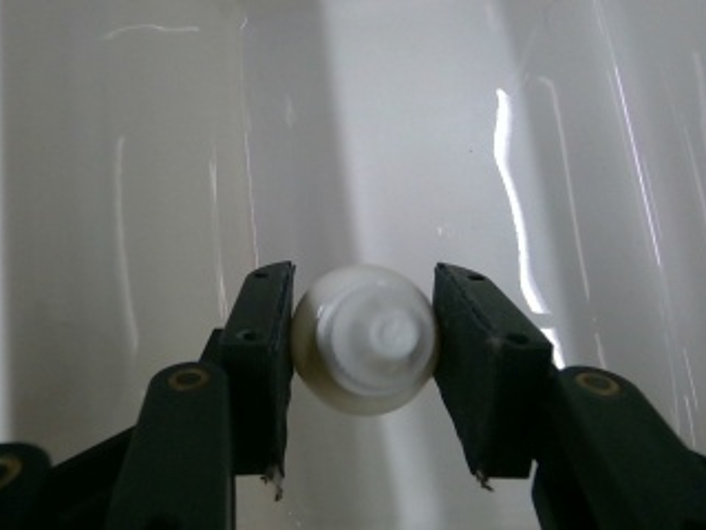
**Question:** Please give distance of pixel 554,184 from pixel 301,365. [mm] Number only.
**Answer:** 144

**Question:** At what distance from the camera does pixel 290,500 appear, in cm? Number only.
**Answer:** 18.0

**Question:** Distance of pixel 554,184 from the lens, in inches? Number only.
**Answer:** 7.6

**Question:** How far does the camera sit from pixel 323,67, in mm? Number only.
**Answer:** 200

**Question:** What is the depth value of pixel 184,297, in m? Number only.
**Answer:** 0.190

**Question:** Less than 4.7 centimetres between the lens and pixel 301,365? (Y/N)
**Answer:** N

